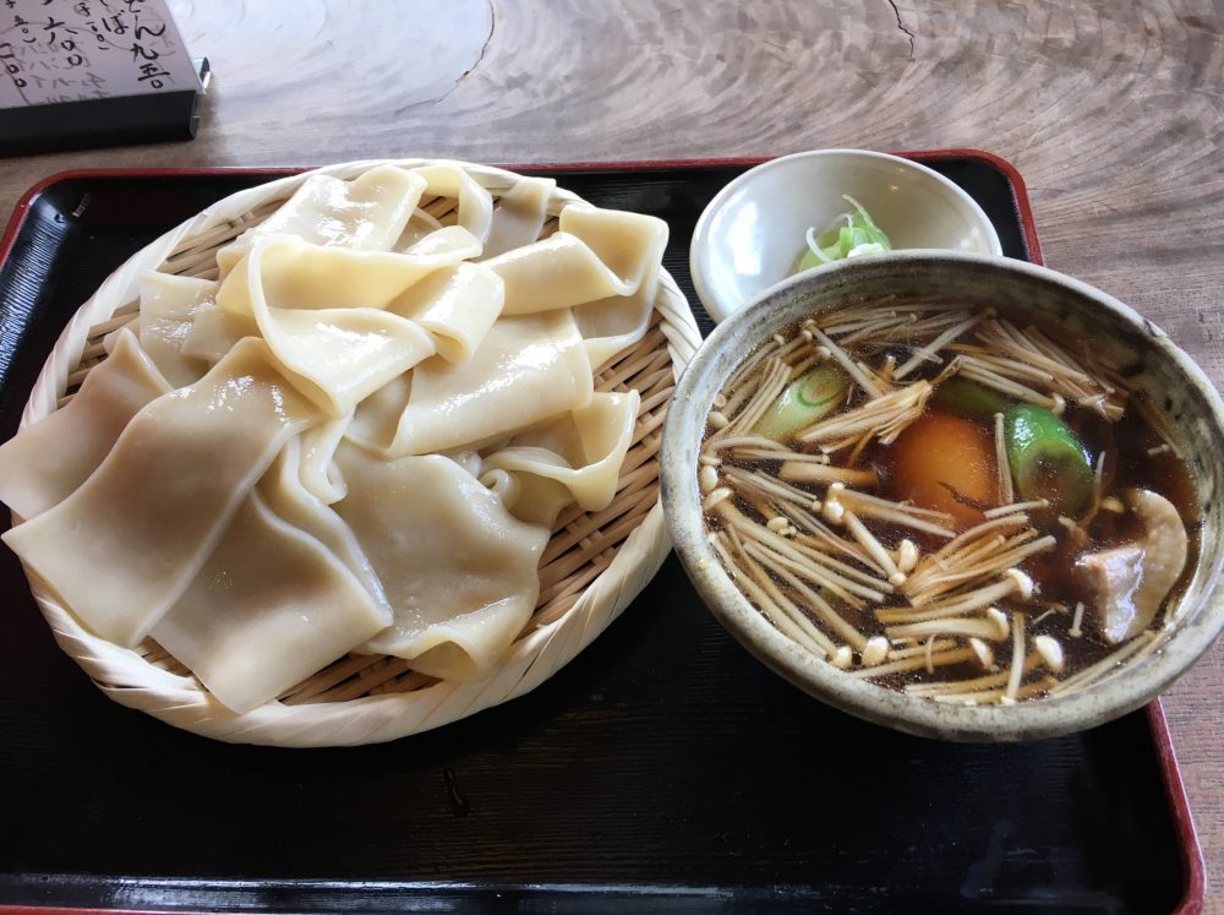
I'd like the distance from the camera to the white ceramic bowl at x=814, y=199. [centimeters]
50.6 cm or so.
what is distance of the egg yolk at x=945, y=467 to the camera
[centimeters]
Around 37.3 cm.
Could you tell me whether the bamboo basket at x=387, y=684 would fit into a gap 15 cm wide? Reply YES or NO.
NO
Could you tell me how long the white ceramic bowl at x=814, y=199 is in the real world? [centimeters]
Roughly 11.3 cm.
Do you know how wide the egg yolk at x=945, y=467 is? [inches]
The egg yolk at x=945, y=467: about 1.4 in.
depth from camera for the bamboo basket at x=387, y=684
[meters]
Its depth is about 0.397 m.
